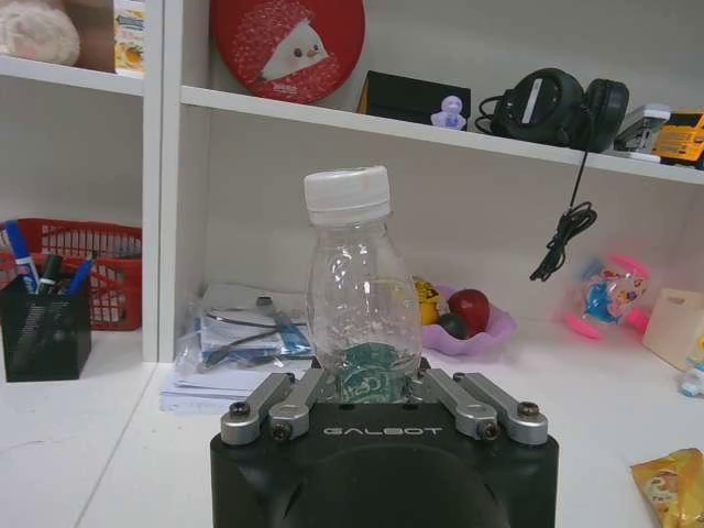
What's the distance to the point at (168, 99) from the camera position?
46.9 centimeters.
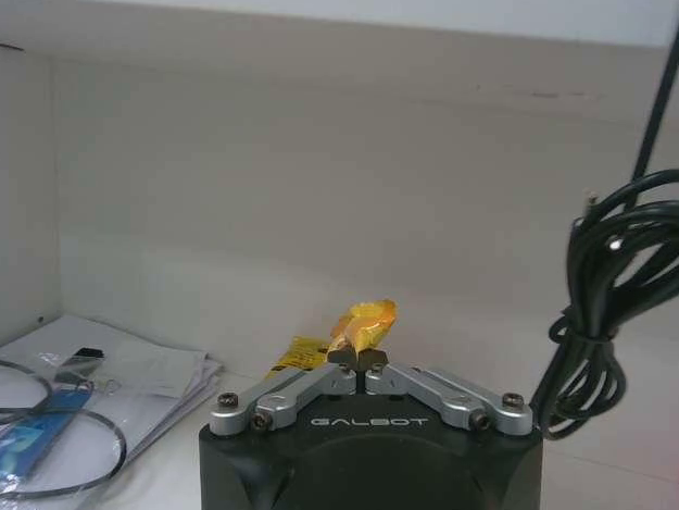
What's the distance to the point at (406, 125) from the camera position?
43.8 centimeters.
